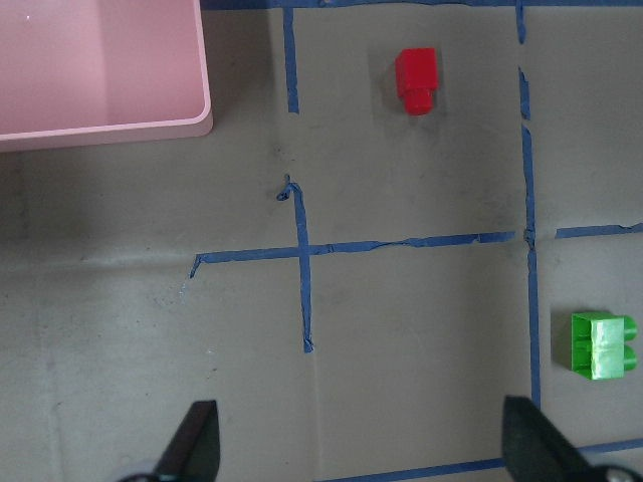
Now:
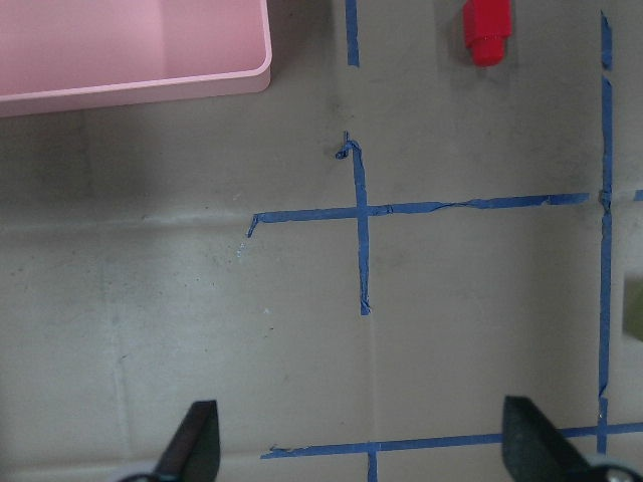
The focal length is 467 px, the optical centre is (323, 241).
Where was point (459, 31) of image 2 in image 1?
[392, 83]
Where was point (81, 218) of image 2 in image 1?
[16, 260]
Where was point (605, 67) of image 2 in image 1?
[524, 117]
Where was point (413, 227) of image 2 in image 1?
[353, 265]
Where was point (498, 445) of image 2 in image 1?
[441, 477]
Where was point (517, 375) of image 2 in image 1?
[456, 406]
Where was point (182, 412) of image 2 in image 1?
[121, 459]
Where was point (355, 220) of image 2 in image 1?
[297, 259]
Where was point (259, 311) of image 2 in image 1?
[202, 352]
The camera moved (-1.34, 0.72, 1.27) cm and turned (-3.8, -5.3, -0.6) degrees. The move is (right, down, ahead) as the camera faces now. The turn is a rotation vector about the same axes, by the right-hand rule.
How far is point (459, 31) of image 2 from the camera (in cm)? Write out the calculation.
In image 1: (392, 83)
Lens distortion: small
Without the rotation = (392, 83) rotated by (3.8, 5.3, 0.6) degrees = (441, 45)
Disparity in x = 441 - 459 = -18 px
Pixels from centre = 441 - 323 = 118 px
Depth = (focal length * move right - pixels from centre * move ahead) / disparity = (467 * (-1.34) - 118 * 1.27) / (-18) = (-625.78 - 149.86) / (-18) = -775.64 / (-18) = 43.1 cm
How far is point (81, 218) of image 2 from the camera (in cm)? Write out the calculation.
In image 1: (16, 260)
Lens distortion: small
Without the rotation = (16, 260) rotated by (3.8, 5.3, 0.6) degrees = (75, 226)
Disparity in y = 226 - 218 = 8 px, too small to triangulate
Estimated depth ~ 44.3 cm
